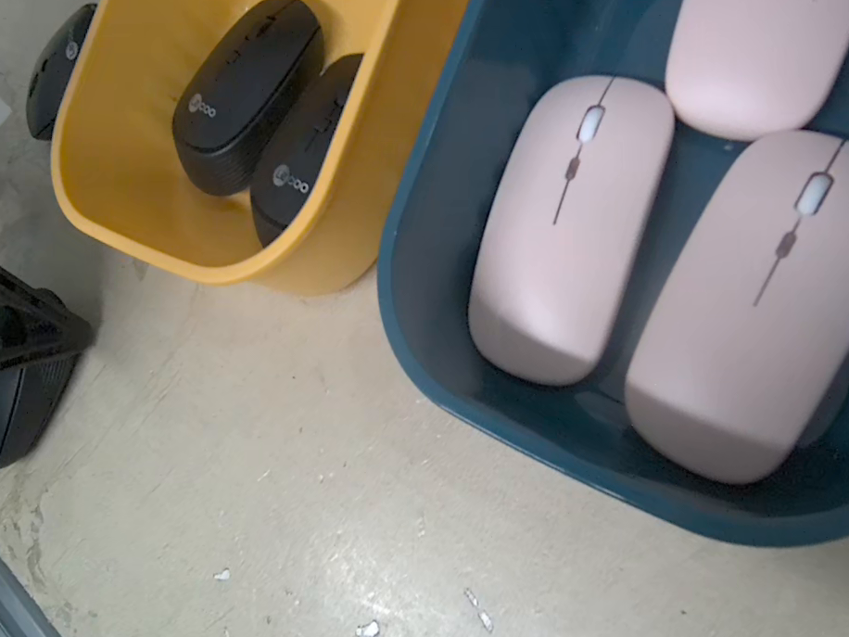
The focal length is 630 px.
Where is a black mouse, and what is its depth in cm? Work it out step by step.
Position in the image: (262, 64)
Edge pixels: (190, 178), (301, 1)
Span in pixels = √((301 − 190)² + (178 − 1)²) = 209 px
Actual span ≈ 9.7 cm
Distance from the camera = focal length × actual span / span in pixels = 630 × 9.7 / 209 = 29.2 cm
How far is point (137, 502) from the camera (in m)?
0.318
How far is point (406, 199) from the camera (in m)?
0.204
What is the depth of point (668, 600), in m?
0.216
